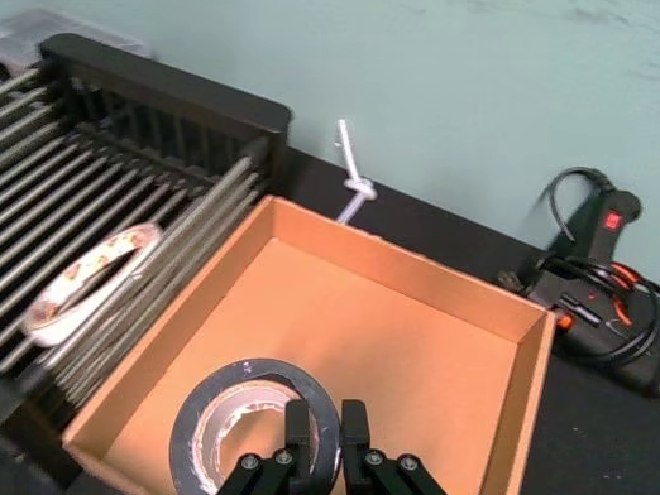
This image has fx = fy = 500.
pixel (632, 86) depth from viewpoint: 306 millimetres
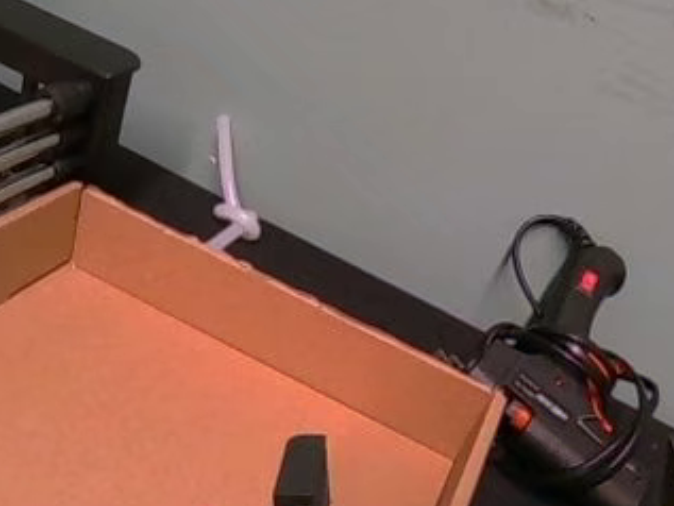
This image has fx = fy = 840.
pixel (18, 249) depth from viewpoint: 348 millimetres
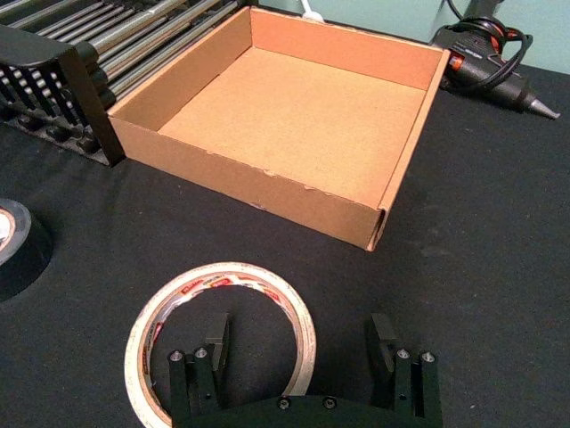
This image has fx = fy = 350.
pixel (425, 180) depth from viewpoint: 256 millimetres
